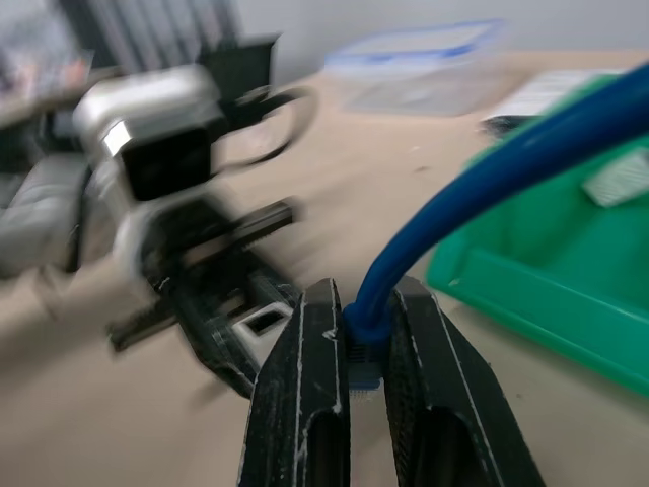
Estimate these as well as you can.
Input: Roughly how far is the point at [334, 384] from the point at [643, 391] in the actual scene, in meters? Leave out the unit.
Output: 0.131
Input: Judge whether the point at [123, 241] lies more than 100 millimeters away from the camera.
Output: yes
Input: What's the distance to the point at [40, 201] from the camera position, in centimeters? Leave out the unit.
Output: 23.3
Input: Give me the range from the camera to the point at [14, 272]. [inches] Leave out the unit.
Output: 9.3
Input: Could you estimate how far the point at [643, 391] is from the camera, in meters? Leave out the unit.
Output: 0.133
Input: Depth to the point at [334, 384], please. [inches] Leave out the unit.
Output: 2.4
